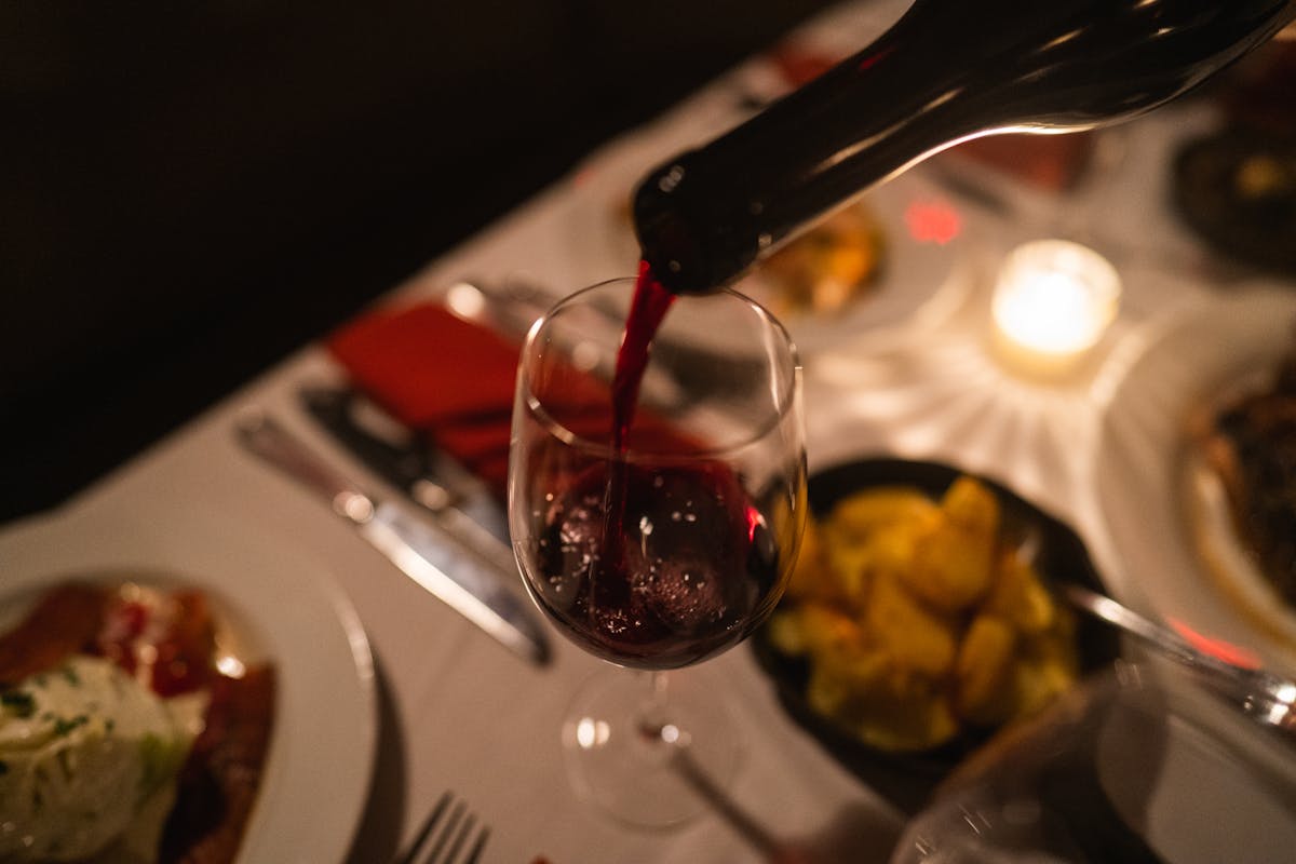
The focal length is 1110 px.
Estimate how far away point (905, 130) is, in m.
0.309
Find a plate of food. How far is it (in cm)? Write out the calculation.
Pixel: (815, 265)
Opposite edges: (575, 218), (967, 280)
Apparent size = sqrt((967 - 575)^2 + (280 - 218)^2) = 397 px
True size: about 23.1 cm
Distance from the camera = focal length * true size / apparent size = 1110 * 23.1 / 397 = 64.6 cm
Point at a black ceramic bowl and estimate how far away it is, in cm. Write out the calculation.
Pixel: (942, 759)
Opposite edges: (844, 765), (1012, 493)
Apparent size = sqrt((1012 - 844)^2 + (765 - 493)^2) = 320 px
True size: about 12.5 cm
Distance from the camera = focal length * true size / apparent size = 1110 * 12.5 / 320 = 43.4 cm
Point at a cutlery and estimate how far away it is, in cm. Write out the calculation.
Pixel: (401, 539)
Opposite edges: (240, 417), (549, 653)
Apparent size = sqrt((549 - 240)^2 + (653 - 417)^2) = 389 px
True size: about 17.6 cm
Distance from the camera = focal length * true size / apparent size = 1110 * 17.6 / 389 = 50.2 cm
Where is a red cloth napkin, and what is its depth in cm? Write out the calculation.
Pixel: (471, 387)
Opposite edges: (325, 342), (704, 446)
Apparent size = sqrt((704 - 325)^2 + (446 - 342)^2) = 393 px
True size: about 19.3 cm
Distance from the camera = focal length * true size / apparent size = 1110 * 19.3 / 393 = 54.5 cm
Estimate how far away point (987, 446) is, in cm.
55.7
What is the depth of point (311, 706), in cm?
42.1
